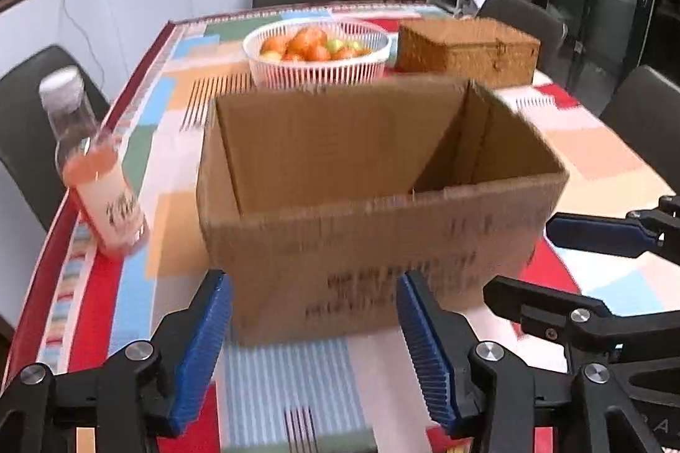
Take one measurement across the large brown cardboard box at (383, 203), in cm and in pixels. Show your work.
Physical size ~ 19.7 cm
Opposite edges: (371, 83), (395, 323)
Size in the image = sqrt((395 - 371)**2 + (323 - 83)**2) = 241 px
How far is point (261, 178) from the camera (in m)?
0.355
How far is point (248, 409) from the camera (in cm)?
24.6
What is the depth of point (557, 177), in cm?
20.9
